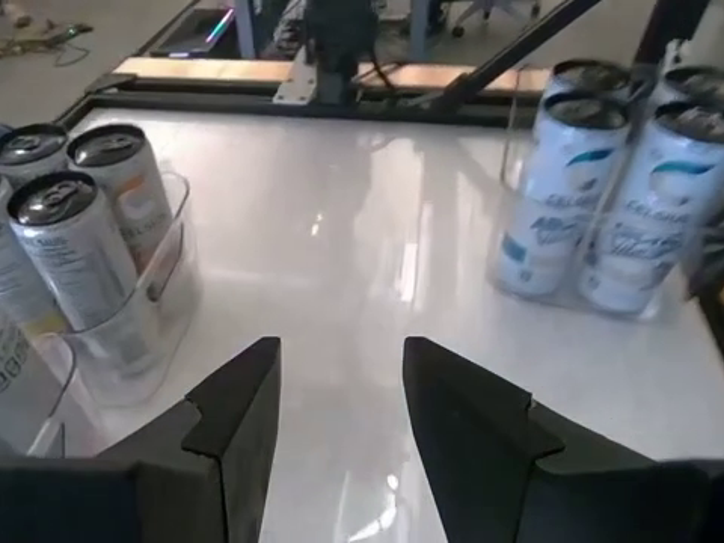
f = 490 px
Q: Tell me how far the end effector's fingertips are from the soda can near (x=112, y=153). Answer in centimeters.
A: 28.2
